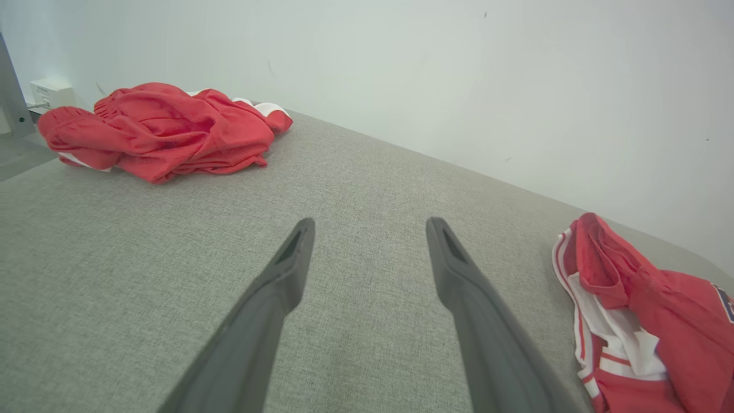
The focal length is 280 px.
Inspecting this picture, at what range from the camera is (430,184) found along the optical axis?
1.200 feet

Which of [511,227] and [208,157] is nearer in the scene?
[208,157]

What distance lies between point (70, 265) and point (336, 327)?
0.181 meters

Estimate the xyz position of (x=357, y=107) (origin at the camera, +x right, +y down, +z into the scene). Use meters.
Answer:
(-0.024, -0.252, 0.623)

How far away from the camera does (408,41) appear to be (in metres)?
0.542

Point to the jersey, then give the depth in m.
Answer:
[648,322], 0.209 m

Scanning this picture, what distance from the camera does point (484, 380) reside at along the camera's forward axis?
0.201 feet

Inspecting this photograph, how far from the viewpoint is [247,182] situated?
10.56 inches

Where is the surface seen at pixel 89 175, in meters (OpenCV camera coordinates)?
(-0.244, -0.038, 0.229)

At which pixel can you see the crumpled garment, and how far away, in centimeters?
(160,128), 24.2 centimeters

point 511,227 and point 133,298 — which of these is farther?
point 511,227

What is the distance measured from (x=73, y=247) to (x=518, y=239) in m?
0.399

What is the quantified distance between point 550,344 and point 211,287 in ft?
0.855

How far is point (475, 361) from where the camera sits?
0.066 metres

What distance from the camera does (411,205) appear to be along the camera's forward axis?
0.308 metres

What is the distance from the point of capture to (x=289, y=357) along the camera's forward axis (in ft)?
0.551

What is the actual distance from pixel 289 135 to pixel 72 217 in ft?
0.805

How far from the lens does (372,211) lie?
0.282 meters
